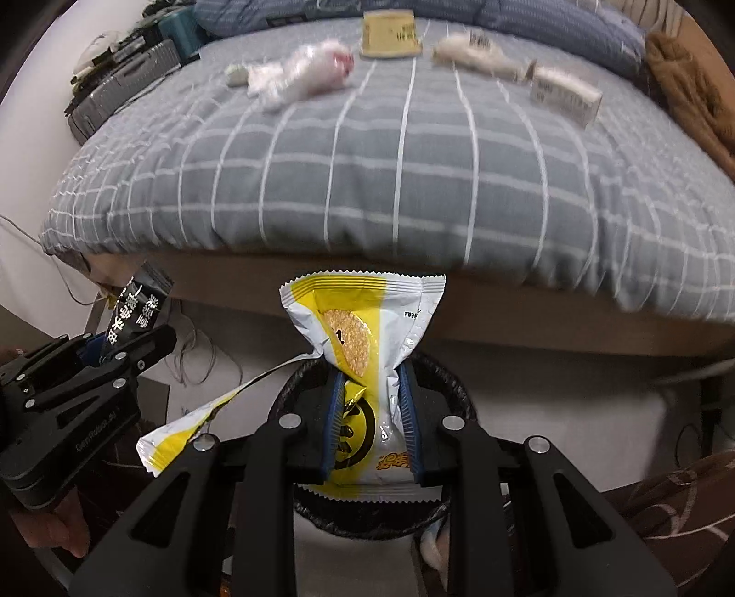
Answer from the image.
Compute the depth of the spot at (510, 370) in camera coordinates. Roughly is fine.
~59 cm
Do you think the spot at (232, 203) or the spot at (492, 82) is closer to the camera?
the spot at (232, 203)
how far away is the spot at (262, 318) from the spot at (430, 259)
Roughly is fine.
~60 cm
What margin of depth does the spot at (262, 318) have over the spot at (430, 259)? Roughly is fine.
~50 cm
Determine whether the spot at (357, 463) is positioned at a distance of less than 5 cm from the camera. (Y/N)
N
